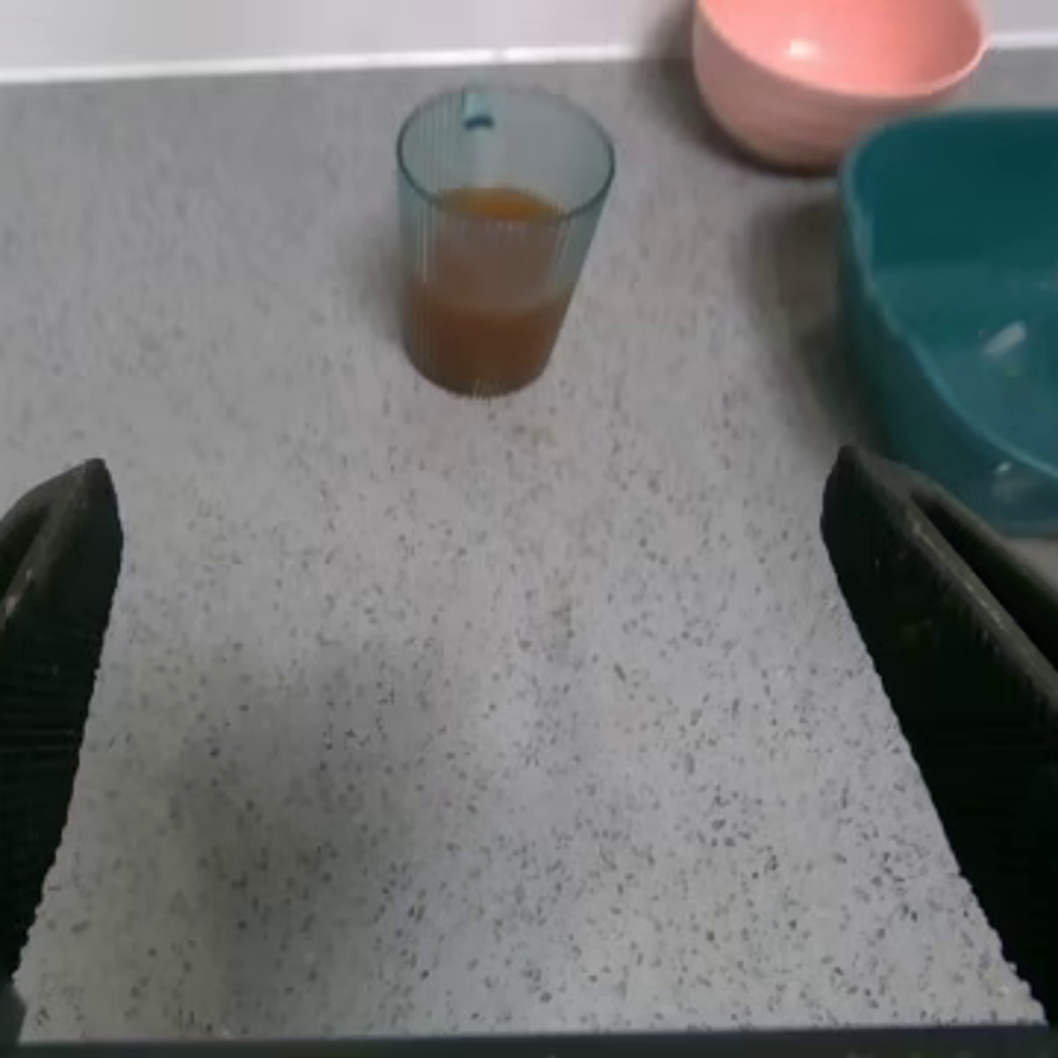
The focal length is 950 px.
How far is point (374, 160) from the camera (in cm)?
52.7
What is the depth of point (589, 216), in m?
0.36
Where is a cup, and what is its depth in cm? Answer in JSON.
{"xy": [501, 227], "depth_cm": 34.8}
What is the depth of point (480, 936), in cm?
31.5
